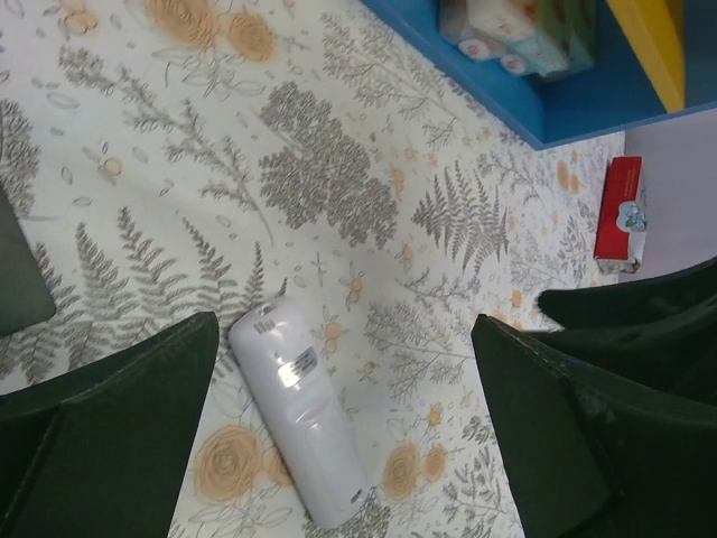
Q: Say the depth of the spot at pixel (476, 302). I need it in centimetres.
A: 40.6
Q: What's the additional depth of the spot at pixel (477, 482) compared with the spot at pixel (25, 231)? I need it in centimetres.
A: 22.1
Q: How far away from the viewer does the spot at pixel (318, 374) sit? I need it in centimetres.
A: 24.7
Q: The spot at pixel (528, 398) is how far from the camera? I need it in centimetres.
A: 10.6
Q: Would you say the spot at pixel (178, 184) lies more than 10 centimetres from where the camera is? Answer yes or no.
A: Yes.
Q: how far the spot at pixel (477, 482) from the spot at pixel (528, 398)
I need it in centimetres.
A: 33.9
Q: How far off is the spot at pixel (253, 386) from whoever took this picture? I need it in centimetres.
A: 23.6
